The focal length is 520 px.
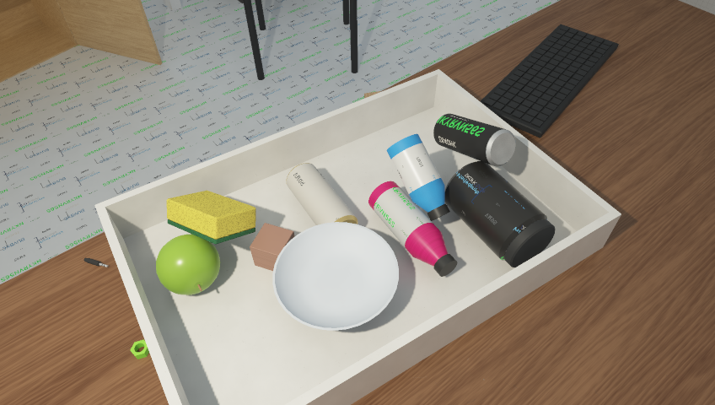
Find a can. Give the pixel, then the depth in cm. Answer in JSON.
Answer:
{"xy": [318, 196], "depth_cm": 75.5}

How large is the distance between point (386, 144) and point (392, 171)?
6.6cm

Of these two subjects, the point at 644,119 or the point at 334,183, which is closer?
the point at 334,183

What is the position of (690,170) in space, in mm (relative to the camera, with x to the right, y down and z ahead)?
(548, -52, 854)

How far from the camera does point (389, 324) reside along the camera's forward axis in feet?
2.21

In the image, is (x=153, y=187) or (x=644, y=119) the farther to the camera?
(x=644, y=119)

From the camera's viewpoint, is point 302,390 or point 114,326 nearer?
point 302,390

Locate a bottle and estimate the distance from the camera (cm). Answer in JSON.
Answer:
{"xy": [411, 227], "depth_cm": 71.7}

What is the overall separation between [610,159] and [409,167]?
38.5 cm

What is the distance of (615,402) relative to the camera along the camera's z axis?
0.61 metres

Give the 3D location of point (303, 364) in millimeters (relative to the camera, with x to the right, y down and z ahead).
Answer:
(-66, 199, 641)

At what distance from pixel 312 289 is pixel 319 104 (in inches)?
54.72

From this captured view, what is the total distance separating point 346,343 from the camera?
0.66 m

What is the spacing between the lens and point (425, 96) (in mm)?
937

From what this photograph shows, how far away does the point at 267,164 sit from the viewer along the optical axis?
835mm

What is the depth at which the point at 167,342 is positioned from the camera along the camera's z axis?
0.66 meters

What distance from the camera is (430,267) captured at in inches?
28.81

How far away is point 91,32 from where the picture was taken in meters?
2.19

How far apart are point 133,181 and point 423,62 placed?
1221mm

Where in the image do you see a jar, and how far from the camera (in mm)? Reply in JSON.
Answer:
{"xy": [498, 213], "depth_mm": 695}
